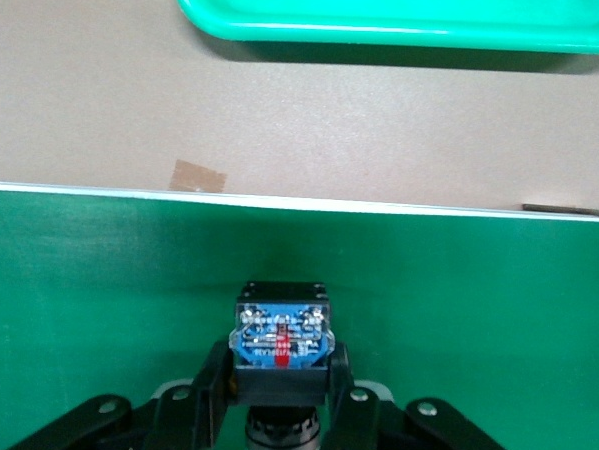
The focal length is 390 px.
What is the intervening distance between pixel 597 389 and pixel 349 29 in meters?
0.198

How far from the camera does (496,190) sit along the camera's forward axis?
0.728 ft

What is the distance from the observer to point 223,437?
16.4 cm

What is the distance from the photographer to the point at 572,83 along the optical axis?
0.215m

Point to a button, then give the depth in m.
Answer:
(281, 343), 0.137 m

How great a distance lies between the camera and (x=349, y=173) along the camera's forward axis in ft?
0.721

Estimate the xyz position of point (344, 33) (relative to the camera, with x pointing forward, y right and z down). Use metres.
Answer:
(0.187, 0.022, -0.093)

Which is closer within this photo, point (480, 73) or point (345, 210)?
point (345, 210)

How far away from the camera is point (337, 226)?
0.502 feet

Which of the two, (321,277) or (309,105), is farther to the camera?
(309,105)

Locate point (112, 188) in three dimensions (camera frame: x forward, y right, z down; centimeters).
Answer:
(21.9, -10.5, -2.1)

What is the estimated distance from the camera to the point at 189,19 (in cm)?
18.7

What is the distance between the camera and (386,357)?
16.0cm

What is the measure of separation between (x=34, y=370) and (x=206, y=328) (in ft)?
0.237

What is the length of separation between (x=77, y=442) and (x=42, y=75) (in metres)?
0.196

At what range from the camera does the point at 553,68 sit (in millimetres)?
214

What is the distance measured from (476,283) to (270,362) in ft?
0.292
